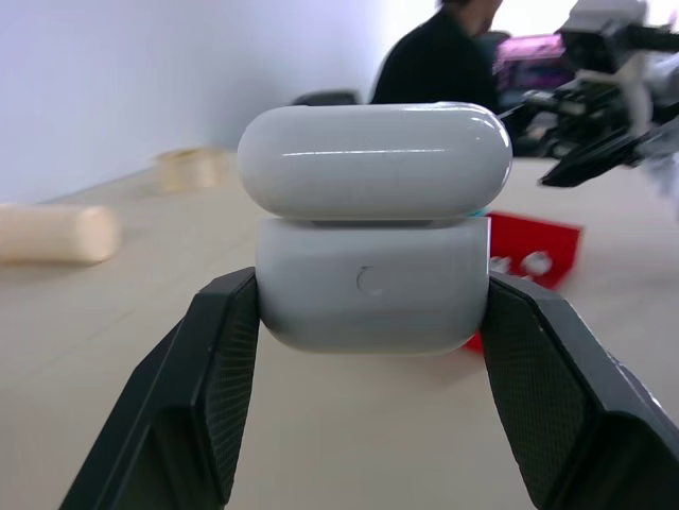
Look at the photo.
Length of the straight line joining the point at x=167, y=152 and the point at x=563, y=364, in centimeters? Roughly is fine. Number only.
=> 86
Length of the straight line joining the point at x=557, y=372 and the point at x=194, y=328, in centimeters? Roughly is fine. Number only.
=> 6
Length of the straight line joining the point at x=476, y=108 and the point at x=422, y=307, in centimeters? Roughly is fine. Number only.
=> 4
What's the distance from my viewpoint to the point at x=422, y=307, in centimeters? Roughly is fine. Number only.
=> 9
Tell me how far into the scene the point at x=557, y=372 sits, measured from the camera. I need it in centimeters. Roughly is fine. Number only.
=> 6
What's the distance to the point at x=372, y=344 from the camera position, in centimeters? Roughly is fine. Number only.
=> 9
